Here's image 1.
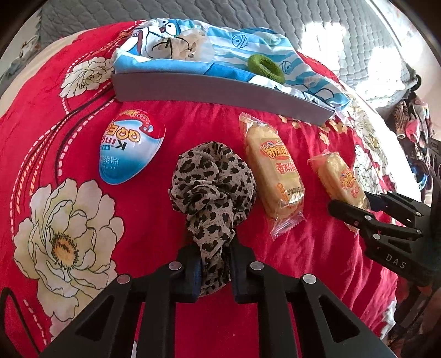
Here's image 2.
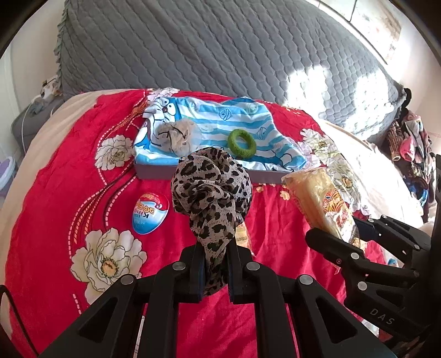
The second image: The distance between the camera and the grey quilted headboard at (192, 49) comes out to 46.6 centimetres.
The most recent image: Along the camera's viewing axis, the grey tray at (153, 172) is 28.3 centimetres out.
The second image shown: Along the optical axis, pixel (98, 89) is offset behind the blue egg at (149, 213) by 26.3 centimetres.
